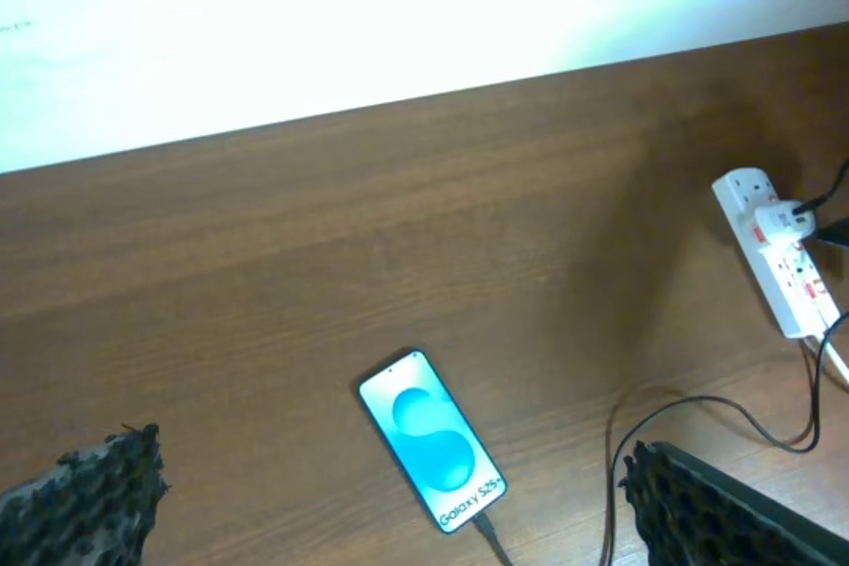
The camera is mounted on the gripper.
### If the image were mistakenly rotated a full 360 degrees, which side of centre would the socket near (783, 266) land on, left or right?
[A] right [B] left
[A] right

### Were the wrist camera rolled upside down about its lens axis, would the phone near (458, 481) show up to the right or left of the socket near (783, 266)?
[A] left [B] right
[B] right

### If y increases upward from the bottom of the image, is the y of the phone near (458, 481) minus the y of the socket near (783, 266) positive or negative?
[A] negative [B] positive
[A] negative

